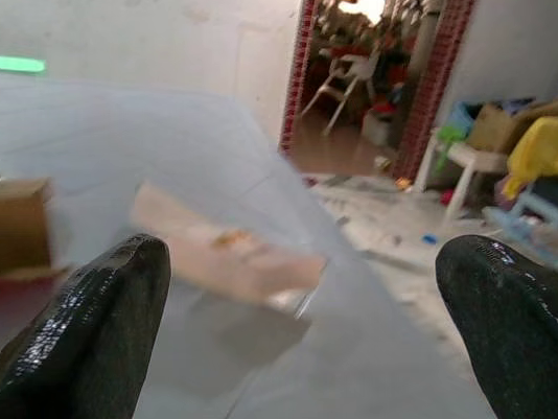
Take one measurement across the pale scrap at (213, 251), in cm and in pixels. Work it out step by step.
Physical size ~ 14.0 cm
Opposite edges: (131, 217), (310, 292)
Size in the image = sqrt((310 - 131)**2 + (292 - 217)**2) = 194 px
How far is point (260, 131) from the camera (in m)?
0.642
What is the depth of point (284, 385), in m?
0.214
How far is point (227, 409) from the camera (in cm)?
19.6
